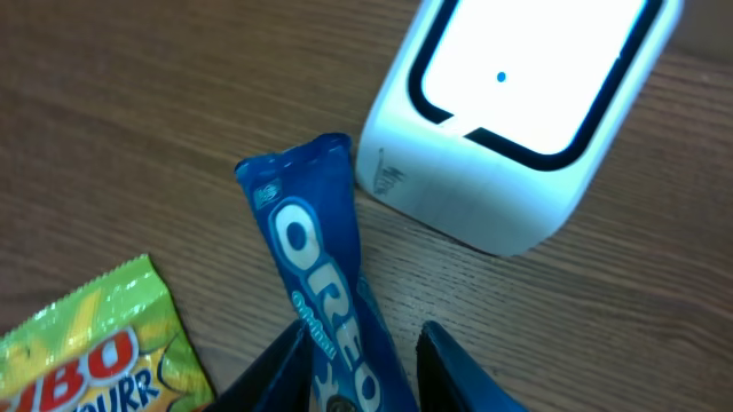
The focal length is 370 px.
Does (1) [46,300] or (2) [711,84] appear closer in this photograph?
(1) [46,300]

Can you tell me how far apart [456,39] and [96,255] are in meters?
0.204

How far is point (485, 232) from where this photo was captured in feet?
0.547

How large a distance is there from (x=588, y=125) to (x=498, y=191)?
4.0 centimetres

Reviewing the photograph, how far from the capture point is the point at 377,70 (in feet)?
0.725

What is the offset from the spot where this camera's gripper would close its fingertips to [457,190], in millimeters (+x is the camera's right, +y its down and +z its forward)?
(37, -40, 51)

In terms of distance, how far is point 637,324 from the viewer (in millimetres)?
185

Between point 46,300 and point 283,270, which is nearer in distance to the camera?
point 283,270

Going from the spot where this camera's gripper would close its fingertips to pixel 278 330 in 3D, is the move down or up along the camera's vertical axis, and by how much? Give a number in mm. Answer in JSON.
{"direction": "down", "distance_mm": 28}

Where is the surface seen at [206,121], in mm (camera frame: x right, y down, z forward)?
(-90, -47, 213)

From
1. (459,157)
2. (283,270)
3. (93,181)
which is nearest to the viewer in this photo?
(459,157)

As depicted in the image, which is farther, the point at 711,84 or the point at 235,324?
the point at 711,84

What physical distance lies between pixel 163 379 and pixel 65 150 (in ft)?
0.462

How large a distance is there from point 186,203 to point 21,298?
0.093m

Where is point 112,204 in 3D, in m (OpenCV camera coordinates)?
(-0.136, 0.000, 0.201)

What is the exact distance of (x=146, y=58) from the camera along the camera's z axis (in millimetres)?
223

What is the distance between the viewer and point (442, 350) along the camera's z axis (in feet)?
0.246

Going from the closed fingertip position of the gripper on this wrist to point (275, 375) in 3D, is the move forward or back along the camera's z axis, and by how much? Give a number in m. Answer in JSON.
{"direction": "back", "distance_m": 0.030}

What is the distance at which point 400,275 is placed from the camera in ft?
0.627

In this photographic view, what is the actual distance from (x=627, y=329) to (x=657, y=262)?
0.040 meters

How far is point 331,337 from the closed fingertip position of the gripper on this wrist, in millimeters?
56

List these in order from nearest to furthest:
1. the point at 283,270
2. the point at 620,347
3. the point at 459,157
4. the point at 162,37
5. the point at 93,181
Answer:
the point at 459,157, the point at 283,270, the point at 620,347, the point at 93,181, the point at 162,37

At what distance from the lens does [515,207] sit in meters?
0.140

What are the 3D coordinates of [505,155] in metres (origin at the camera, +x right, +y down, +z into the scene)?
(0.053, -0.018, 0.138)

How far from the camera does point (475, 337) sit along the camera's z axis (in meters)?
0.183

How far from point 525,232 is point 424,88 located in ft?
0.229

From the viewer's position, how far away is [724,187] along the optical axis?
0.203 metres
